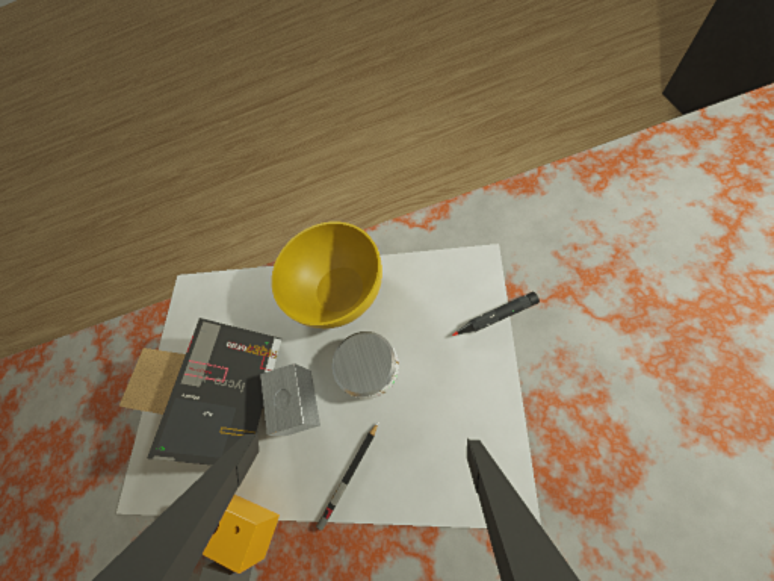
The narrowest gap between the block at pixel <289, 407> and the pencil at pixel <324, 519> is 0.062 m.
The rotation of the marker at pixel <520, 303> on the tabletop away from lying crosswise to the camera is 22 deg.
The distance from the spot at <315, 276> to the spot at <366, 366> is 0.177 m.
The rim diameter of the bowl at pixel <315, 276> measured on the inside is 0.149 m.
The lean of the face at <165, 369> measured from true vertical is 90 deg.
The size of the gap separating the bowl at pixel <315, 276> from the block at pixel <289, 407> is 0.050 m.
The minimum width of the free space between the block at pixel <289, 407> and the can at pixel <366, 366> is 0.039 m.
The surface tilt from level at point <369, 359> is 0 deg.
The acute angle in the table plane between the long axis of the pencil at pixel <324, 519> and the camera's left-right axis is 59 deg.
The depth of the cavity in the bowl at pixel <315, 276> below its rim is 0.065 m.
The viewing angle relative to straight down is 26 deg.
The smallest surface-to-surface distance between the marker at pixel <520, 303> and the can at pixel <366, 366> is 0.079 m.
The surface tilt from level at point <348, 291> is 0 deg.
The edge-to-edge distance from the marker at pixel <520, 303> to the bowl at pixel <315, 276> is 0.113 m.
